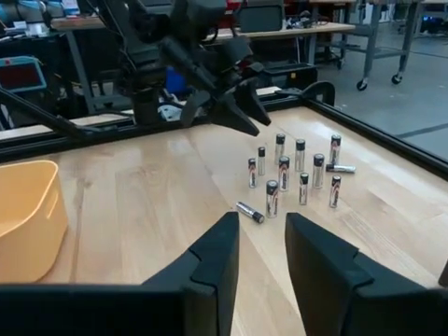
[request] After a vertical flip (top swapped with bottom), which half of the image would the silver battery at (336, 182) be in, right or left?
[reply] right
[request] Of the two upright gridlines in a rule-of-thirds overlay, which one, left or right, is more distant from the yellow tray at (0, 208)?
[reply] right
